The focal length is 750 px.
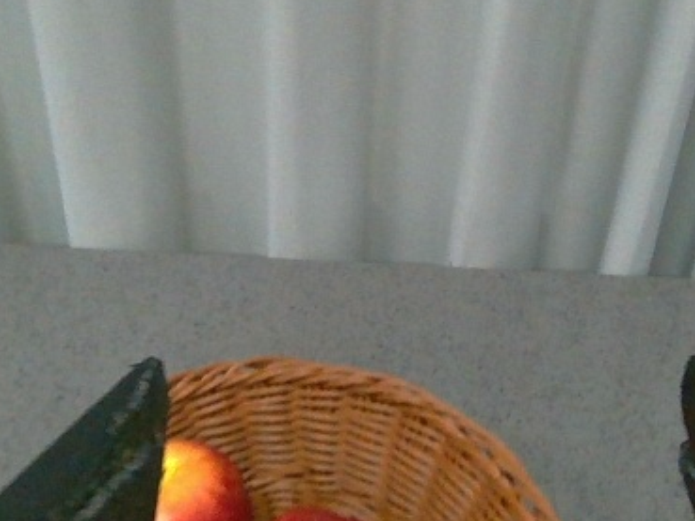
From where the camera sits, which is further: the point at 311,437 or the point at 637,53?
the point at 637,53

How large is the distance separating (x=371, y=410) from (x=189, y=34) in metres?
0.311

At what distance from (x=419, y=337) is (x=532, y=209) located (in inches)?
5.84

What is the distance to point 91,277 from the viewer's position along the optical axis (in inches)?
21.93

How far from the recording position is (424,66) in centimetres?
53.2

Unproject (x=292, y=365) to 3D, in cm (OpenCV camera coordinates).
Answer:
(-2.8, 5.3, 38.4)

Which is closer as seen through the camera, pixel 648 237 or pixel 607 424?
pixel 607 424

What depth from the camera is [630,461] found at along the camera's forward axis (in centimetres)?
42.5

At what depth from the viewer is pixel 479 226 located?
0.570 m

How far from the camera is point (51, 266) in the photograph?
1.859ft

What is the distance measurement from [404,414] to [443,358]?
0.133m

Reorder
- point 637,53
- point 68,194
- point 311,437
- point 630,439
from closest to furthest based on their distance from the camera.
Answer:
point 311,437, point 630,439, point 637,53, point 68,194

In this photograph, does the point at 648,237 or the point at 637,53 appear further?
the point at 648,237

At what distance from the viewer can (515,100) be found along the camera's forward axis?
51.5cm

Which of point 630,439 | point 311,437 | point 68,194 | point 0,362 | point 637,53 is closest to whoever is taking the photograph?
point 311,437

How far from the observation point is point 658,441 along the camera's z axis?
0.441 metres

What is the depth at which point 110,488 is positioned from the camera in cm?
7.9

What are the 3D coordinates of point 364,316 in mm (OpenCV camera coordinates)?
(12, 39, 528)

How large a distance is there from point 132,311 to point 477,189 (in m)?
0.260

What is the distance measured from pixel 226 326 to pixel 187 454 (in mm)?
199

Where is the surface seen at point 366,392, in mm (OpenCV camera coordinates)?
(9, 64, 371)

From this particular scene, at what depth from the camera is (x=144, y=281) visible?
55.5cm

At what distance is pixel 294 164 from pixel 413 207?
0.110 m
